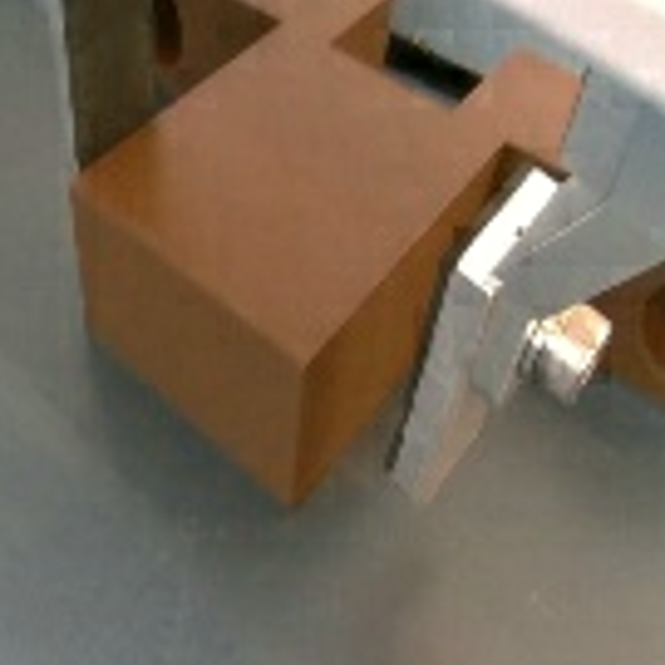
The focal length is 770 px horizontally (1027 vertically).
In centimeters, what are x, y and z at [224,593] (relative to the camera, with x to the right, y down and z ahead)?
(-1.9, 3.5, 13.6)

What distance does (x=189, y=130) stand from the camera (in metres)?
0.165

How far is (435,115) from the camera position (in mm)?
177

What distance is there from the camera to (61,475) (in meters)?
0.147

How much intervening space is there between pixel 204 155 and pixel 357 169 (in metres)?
0.031

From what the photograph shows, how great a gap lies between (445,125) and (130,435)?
84mm

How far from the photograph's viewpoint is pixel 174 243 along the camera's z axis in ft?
0.468

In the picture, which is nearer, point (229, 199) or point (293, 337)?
point (293, 337)

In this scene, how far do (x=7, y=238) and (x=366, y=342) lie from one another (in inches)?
3.85

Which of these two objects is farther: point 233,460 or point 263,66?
point 263,66

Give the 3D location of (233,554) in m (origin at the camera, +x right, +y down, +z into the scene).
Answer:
(-0.018, 0.031, 0.142)

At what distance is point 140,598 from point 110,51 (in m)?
0.087

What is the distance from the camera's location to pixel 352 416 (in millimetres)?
155

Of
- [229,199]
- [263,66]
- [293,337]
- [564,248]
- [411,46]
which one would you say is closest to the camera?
[564,248]

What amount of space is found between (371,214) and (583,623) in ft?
0.224

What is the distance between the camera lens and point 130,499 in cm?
14.6

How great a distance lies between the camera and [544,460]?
165mm

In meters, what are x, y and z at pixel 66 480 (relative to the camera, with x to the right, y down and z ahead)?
(-0.053, 0.022, 0.146)

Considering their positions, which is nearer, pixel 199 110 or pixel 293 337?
pixel 293 337

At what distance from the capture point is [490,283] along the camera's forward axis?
115 millimetres

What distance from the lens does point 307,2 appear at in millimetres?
203

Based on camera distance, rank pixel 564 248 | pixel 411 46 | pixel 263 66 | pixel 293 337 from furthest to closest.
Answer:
pixel 411 46
pixel 263 66
pixel 293 337
pixel 564 248

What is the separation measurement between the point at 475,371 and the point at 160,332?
6.2 cm
